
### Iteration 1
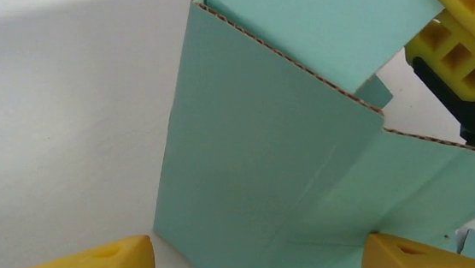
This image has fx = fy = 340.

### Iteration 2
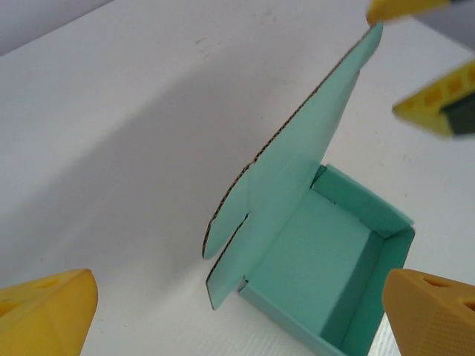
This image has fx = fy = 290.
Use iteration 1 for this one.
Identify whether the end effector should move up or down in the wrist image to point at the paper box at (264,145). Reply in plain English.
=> It's up.
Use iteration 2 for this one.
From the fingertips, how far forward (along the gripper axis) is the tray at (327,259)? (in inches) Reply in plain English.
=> About 6.2 inches along the axis.
